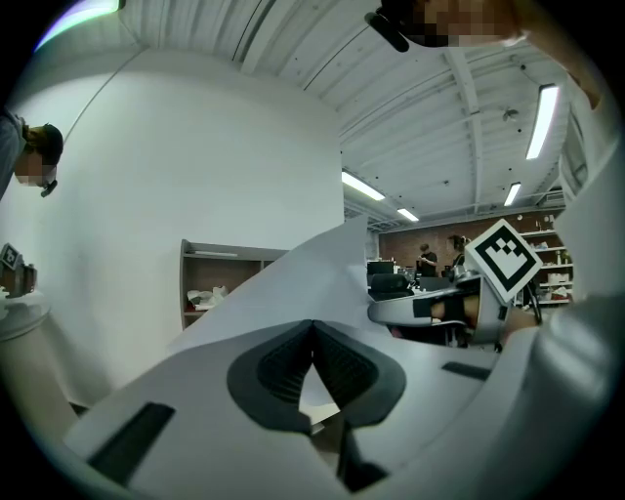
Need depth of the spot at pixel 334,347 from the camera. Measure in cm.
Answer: 8 cm.
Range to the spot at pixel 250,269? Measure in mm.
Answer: 678 mm.
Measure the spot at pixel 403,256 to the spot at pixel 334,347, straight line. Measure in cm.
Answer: 549 cm.
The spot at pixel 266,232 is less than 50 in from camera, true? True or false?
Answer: True.
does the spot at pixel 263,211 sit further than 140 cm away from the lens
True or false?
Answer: False.
